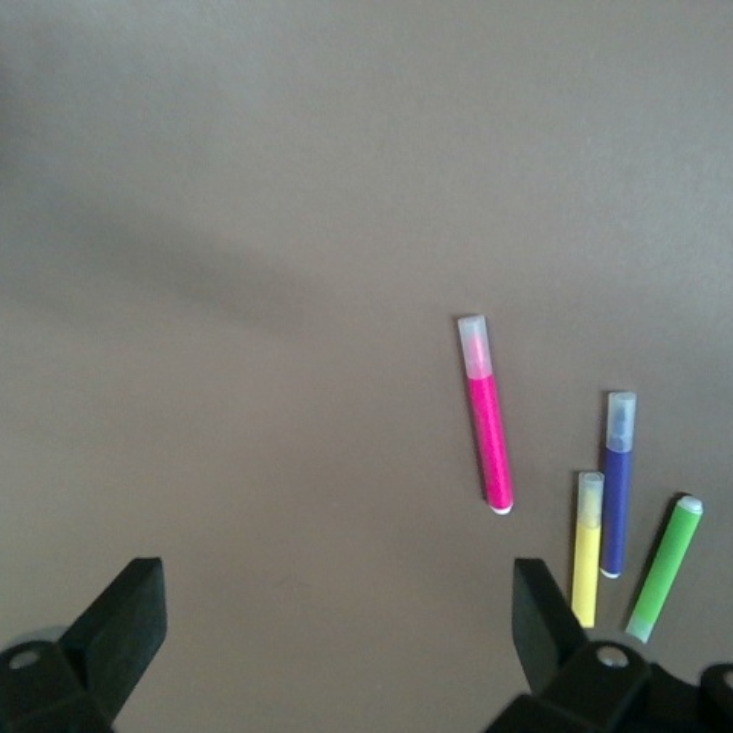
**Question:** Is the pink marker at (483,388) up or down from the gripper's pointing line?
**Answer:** Up

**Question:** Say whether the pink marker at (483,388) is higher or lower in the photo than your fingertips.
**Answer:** Higher

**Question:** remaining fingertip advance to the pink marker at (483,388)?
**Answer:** About 7.7 inches

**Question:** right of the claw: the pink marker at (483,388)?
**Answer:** Yep

